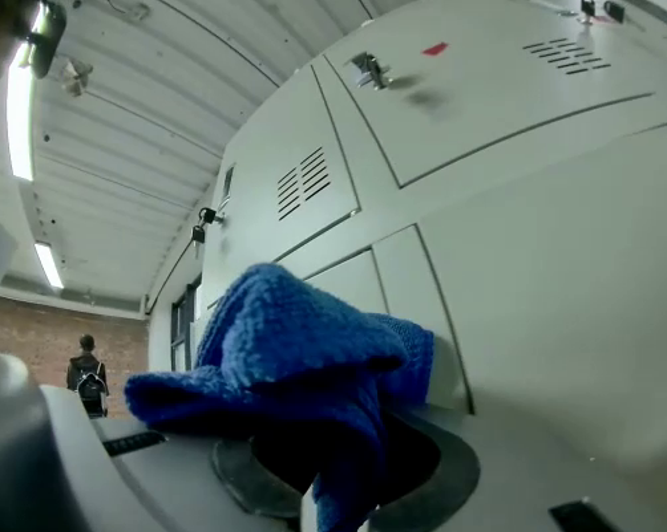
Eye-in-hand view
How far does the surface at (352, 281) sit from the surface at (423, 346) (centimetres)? 6 centimetres
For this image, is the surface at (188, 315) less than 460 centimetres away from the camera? yes
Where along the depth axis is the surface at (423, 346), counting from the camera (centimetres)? 9 centimetres
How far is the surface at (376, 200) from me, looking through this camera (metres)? 0.13 metres
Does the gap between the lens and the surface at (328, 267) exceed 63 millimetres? yes
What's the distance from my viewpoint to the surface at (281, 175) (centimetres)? 23 centimetres
